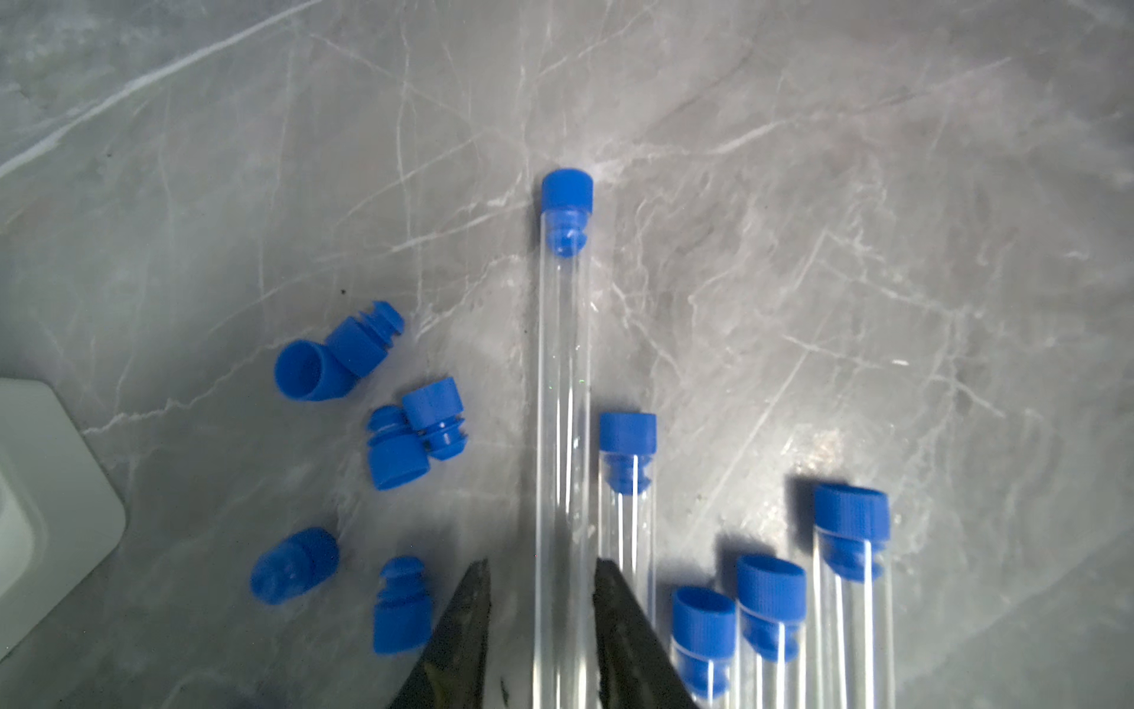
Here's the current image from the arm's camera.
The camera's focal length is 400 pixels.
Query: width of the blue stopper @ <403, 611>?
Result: 0.6 in.
